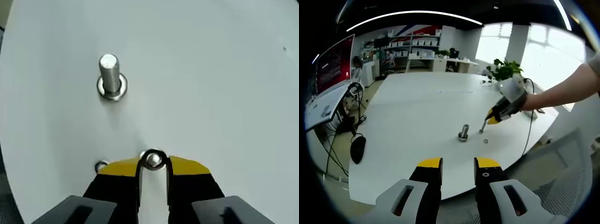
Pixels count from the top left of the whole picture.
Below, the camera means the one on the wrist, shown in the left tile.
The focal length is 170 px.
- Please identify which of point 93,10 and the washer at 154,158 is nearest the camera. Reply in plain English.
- The washer at 154,158 sits closer.
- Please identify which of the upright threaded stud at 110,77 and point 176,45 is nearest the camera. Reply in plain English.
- The upright threaded stud at 110,77 sits closer.
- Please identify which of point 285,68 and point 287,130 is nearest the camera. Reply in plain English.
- Point 287,130 sits closer.
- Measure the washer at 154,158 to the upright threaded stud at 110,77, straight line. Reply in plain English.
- They're about 8.6 centimeters apart.
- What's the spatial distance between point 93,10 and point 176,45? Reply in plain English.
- Straight line: 16.3 centimeters.
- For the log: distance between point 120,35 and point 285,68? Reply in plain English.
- About 35.7 centimeters.
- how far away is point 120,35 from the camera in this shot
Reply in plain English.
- That's 23.7 centimeters.
